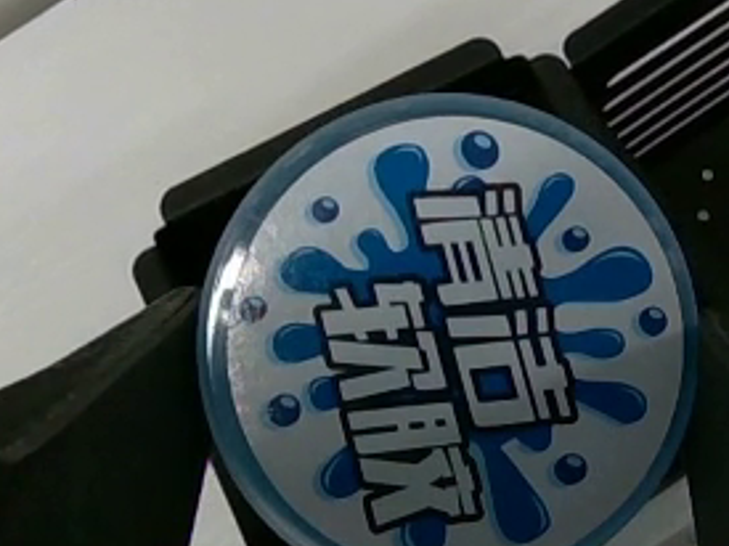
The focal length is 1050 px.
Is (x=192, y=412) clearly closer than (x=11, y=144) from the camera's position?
Yes

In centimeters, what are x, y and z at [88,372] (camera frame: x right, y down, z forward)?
(-2.9, 1.0, 11.7)

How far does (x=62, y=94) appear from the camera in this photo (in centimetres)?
32.4

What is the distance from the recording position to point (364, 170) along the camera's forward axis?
0.410ft

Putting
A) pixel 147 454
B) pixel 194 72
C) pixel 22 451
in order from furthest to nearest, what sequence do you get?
pixel 194 72, pixel 147 454, pixel 22 451

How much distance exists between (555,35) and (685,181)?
2.33 inches

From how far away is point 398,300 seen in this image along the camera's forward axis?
0.405 ft

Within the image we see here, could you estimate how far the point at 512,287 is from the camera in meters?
0.124

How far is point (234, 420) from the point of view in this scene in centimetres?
12.3

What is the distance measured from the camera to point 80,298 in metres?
0.308

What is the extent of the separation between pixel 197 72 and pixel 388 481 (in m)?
0.221

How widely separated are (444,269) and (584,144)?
0.075ft

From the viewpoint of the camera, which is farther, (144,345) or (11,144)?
(11,144)

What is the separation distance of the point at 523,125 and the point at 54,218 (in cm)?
21.9

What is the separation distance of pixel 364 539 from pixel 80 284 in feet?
0.671

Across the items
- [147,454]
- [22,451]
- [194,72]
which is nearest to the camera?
[22,451]

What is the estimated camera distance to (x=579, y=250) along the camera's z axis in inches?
4.86

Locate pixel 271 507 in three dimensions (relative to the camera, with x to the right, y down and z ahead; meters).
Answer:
(-0.010, 0.027, 0.123)

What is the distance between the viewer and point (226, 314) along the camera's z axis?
12.4 centimetres

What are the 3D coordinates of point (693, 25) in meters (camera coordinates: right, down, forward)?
(0.068, -0.051, 0.206)

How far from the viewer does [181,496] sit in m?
0.135

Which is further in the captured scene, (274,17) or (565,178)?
(274,17)
